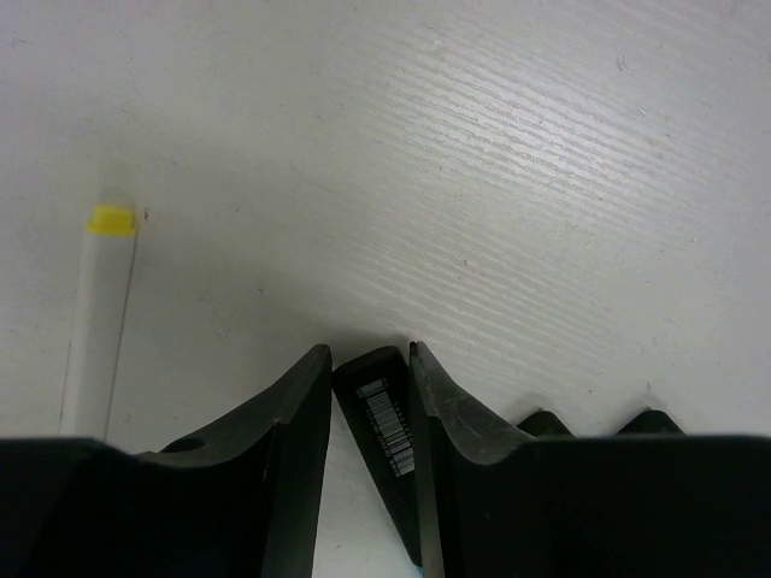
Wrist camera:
The sideways correction needed to align the end effector with the yellow cap is 72 mm left.
The yellow cap lies at roughly 132 mm from the camera.
